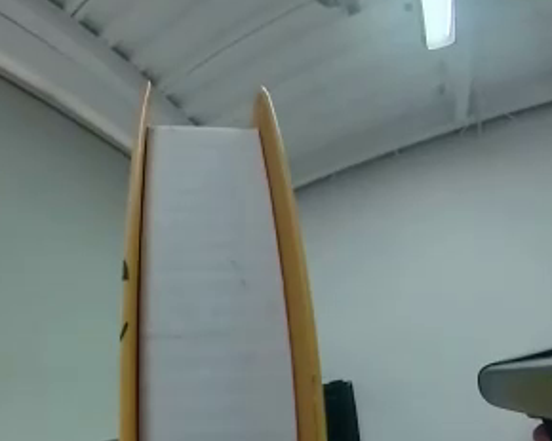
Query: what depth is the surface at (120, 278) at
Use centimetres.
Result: 129.3 centimetres
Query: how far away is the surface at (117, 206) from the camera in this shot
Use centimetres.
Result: 148.0 centimetres
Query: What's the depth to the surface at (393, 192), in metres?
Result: 2.472 metres
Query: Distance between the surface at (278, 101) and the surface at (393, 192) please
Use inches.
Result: 45.8 inches
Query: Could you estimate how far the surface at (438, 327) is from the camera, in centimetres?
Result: 188.3 centimetres
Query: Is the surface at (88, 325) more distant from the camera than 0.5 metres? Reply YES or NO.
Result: YES
